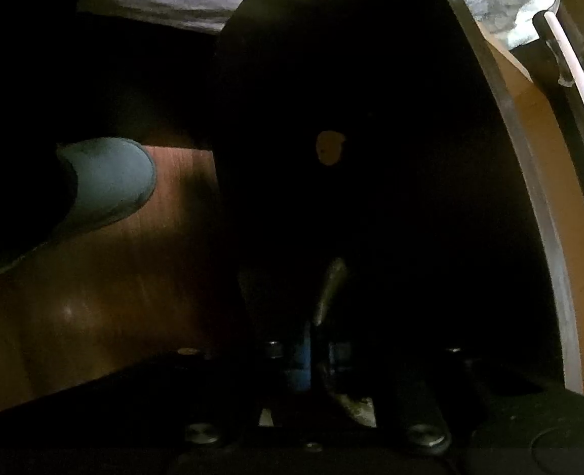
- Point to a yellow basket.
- yellow basket not visible
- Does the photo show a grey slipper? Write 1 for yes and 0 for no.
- 1
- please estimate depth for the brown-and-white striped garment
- can't see any brown-and-white striped garment
